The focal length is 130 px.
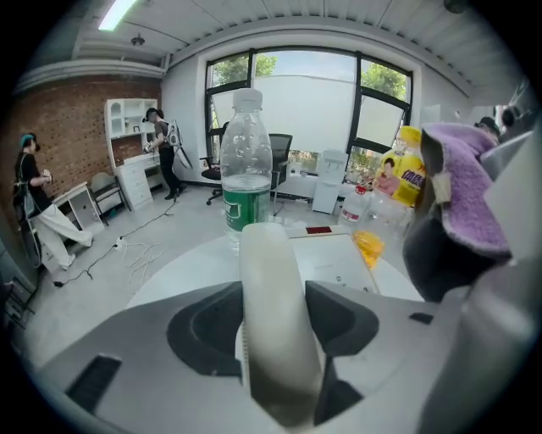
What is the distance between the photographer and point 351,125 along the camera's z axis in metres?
1.521

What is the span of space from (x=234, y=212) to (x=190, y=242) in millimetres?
1303

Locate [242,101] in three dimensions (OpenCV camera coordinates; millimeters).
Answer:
(-33, -129, 109)

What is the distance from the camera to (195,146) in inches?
83.49

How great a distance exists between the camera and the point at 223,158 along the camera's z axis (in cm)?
13.4

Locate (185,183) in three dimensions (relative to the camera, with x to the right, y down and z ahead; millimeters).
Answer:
(-2077, -833, 2646)

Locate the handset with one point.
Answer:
(272,288)

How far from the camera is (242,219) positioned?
16.5 cm

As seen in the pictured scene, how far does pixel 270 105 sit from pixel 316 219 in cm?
201.2

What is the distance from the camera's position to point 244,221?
0.546ft

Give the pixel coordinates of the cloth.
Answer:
[469, 191]

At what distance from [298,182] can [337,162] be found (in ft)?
2.286

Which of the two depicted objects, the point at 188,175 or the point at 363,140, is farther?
the point at 188,175

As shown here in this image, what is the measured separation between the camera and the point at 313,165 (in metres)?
2.074

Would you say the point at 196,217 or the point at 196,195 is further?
the point at 196,195

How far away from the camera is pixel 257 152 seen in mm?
129

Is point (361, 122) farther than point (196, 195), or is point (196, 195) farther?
point (196, 195)

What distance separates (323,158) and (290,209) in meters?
0.841

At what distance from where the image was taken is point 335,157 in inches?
54.31
